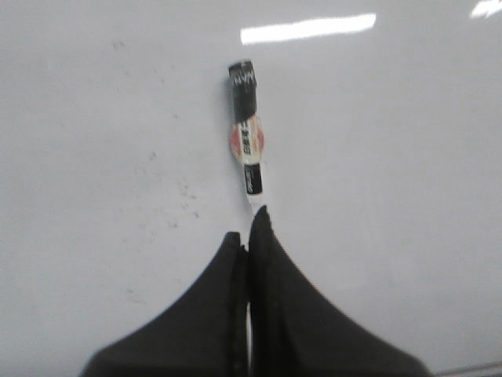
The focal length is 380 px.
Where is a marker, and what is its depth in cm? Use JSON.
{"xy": [246, 135], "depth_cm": 31.7}
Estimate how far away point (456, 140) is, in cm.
36.0
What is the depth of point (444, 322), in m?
0.420
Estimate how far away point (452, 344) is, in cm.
42.9
